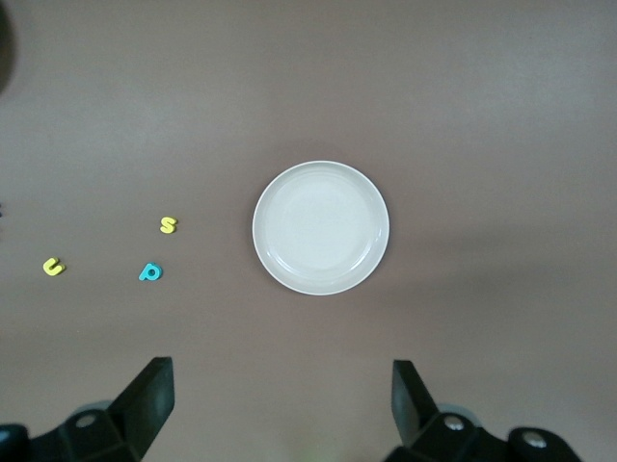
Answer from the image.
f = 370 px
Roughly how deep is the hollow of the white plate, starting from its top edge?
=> Approx. 1.5 cm
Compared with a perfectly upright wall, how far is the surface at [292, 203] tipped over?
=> Approx. 87 degrees
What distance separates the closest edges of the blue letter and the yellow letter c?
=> Approx. 11.2 cm
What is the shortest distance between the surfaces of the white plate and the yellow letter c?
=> Approx. 29.3 cm
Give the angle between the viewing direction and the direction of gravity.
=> Approx. 9 degrees
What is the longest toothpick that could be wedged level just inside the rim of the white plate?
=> Approx. 18.6 cm
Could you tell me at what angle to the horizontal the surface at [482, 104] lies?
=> Approx. 0 degrees
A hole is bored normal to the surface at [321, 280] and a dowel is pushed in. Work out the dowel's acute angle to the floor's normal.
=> Approx. 22 degrees
